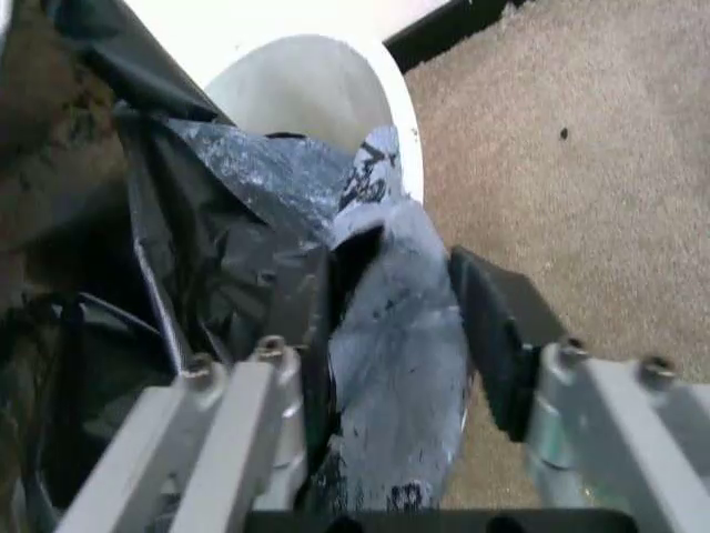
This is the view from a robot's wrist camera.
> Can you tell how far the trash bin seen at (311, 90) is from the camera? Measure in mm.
Roughly 277 millimetres.
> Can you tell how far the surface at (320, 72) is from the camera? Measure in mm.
Roughly 259 millimetres.
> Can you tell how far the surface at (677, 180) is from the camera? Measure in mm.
Roughly 353 millimetres.
